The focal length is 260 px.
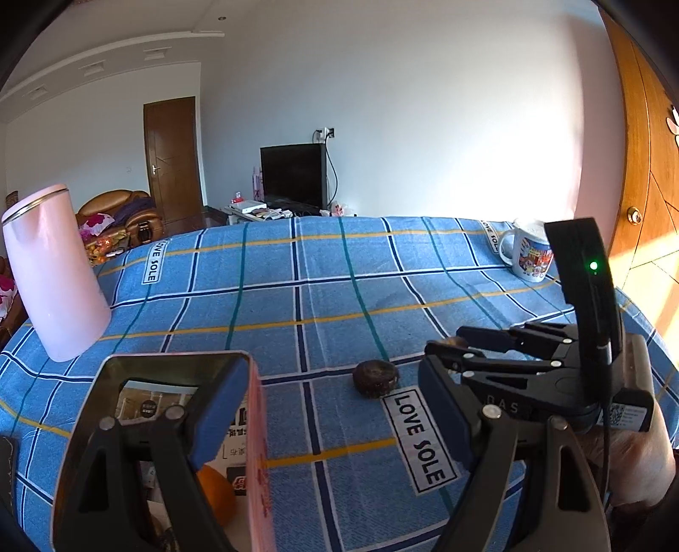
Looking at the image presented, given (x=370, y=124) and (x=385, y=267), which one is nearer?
(x=385, y=267)

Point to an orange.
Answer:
(219, 493)

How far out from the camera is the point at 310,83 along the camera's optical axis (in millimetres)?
1434

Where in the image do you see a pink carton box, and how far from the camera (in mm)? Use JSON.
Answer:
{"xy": [255, 446], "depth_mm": 128}

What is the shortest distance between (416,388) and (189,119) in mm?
4618

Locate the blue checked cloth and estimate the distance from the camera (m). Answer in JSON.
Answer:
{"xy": [340, 297], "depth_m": 0.330}

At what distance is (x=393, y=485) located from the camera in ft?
0.440

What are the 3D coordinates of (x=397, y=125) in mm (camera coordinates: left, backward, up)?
(-352, -1161, 891)

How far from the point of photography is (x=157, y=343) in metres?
0.246

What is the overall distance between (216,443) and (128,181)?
14.165 ft

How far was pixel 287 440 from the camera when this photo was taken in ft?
0.547

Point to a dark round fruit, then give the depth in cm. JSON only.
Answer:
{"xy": [377, 378], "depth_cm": 19.5}

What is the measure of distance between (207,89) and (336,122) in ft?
9.503

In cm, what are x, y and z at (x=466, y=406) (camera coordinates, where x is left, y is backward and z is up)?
(-4.6, -7.4, -3.9)

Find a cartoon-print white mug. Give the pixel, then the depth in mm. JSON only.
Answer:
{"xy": [531, 253], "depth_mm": 348}

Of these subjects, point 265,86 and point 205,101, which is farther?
point 205,101

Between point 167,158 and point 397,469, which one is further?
point 167,158

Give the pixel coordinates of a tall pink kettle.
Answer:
[55,276]

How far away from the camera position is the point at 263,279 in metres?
0.352

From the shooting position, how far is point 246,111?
2.134m

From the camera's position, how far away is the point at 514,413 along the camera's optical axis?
0.091 m

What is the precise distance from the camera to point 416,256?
1.319 feet

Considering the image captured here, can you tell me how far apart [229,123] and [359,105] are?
2.071 metres
